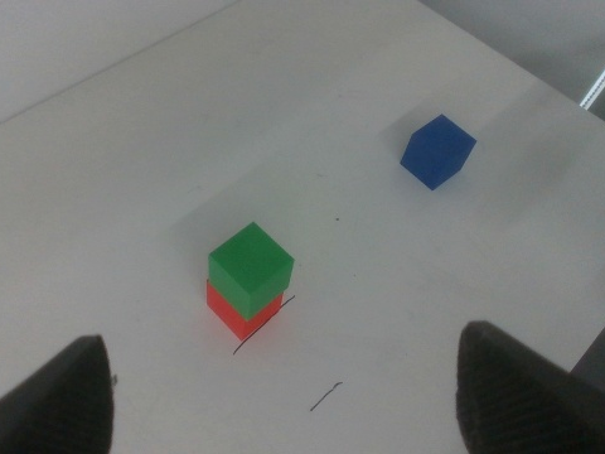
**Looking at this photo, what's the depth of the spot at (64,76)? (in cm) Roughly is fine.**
65

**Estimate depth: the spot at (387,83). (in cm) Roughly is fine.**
75

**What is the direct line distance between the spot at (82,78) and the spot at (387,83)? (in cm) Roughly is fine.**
38

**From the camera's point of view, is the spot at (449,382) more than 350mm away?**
yes

